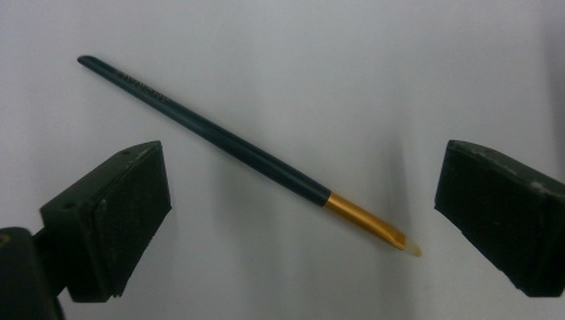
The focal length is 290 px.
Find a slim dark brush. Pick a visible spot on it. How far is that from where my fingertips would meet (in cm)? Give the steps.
Where the fingertips would meet: at (305, 176), depth ≈ 11.2 cm
Slim dark brush: at (219, 140), depth ≈ 11.7 cm
Forward = object depth - fingertip depth = 11.7 - 11.2 = 0.5 cm
Right of the fingertips ≈ -3.4 cm
Down from the fingertips ≈ -1.4 cm
Distance = √(forward² + right² + down²) = √(0.5² + (-3.4)² + (-1.4)²) = 3.7 cm
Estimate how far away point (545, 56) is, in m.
0.12
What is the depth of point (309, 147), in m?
0.12
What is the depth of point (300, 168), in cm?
11.9
